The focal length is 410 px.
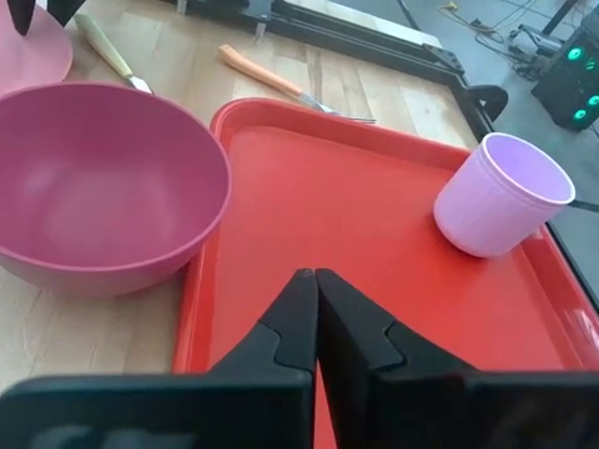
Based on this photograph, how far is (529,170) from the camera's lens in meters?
0.384

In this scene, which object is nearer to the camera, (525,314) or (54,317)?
(54,317)

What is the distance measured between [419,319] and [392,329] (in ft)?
0.900

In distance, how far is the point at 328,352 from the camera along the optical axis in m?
0.086

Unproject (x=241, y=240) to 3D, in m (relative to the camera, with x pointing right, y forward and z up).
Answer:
(-0.046, 0.318, -0.012)

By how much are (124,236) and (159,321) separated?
2.50 inches

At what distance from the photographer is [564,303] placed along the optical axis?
0.383 meters

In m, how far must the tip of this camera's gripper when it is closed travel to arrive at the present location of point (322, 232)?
0.244

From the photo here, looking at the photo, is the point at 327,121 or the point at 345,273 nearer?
the point at 345,273

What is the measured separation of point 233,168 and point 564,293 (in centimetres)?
32.9

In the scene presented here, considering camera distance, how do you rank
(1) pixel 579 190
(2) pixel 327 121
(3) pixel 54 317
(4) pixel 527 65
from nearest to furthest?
(3) pixel 54 317 → (2) pixel 327 121 → (1) pixel 579 190 → (4) pixel 527 65

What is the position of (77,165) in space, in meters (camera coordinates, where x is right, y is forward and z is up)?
(-0.156, 0.277, 0.042)

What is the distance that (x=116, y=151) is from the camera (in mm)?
286

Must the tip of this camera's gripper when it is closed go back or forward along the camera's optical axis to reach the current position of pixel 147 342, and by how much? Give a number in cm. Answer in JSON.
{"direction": "forward", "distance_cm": 13.5}

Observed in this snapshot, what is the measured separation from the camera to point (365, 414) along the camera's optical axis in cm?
6.5

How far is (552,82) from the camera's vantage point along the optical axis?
11.018 ft

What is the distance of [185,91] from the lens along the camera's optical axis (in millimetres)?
418

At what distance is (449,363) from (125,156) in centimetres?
28.1

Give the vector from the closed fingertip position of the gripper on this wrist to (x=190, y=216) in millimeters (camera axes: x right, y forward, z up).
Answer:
(-80, 163, 23)

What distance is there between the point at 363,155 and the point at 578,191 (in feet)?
8.697

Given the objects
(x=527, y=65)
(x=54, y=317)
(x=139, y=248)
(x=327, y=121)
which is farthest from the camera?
(x=527, y=65)

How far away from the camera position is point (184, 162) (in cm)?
28.4

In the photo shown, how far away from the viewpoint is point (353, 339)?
0.069m

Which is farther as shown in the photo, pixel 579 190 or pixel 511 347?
pixel 579 190

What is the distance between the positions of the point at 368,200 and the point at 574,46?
3.804 meters

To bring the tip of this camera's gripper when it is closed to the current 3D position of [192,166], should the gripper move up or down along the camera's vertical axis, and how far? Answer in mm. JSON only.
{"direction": "up", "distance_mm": 58}

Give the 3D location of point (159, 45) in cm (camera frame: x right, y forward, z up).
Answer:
(-16.2, 45.6, 20.6)
